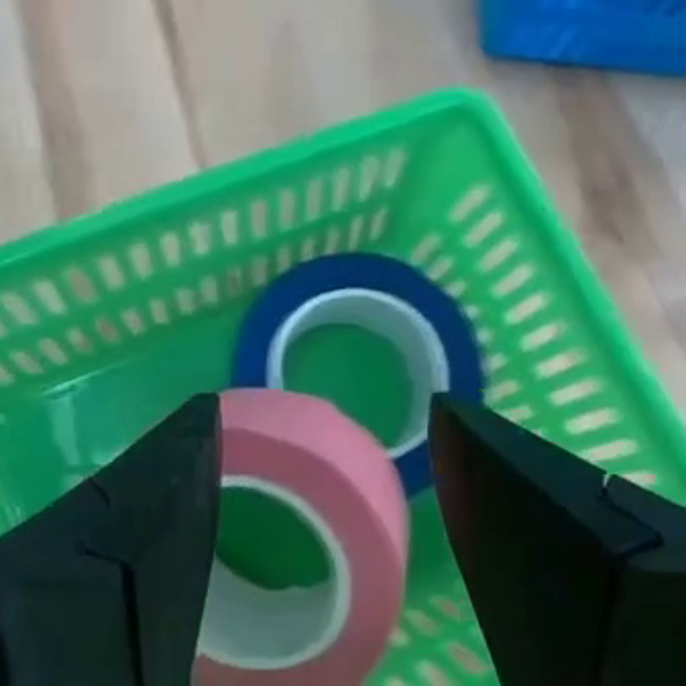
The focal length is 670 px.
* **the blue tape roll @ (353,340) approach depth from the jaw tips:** 7.2 centimeters
